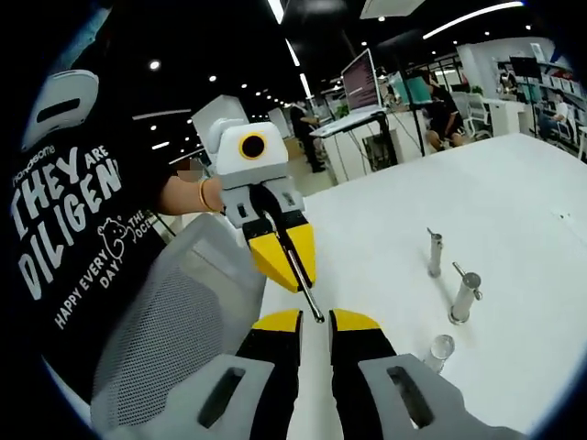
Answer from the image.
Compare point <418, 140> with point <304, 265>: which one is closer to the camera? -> point <304, 265>
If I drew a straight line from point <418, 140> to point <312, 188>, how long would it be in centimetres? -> around 176.7cm
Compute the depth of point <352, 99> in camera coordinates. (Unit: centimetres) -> around 74.5cm
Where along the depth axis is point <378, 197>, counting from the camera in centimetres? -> around 43.8cm
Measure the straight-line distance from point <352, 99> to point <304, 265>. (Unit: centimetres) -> around 89.0cm
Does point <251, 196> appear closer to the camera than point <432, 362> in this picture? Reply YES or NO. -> NO
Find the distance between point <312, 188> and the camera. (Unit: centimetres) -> around 301.8cm
